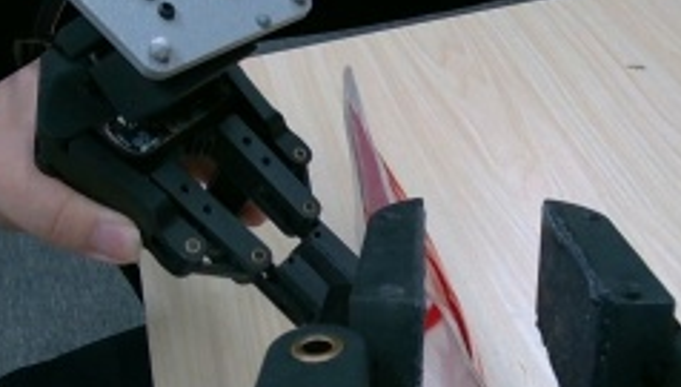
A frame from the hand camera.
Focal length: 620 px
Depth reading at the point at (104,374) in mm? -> 415 mm.
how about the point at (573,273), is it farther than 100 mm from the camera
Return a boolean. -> False
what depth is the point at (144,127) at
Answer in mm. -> 215 mm.
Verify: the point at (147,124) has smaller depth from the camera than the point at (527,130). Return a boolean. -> True
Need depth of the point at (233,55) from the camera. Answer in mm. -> 198 mm.
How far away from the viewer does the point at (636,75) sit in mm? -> 456 mm.
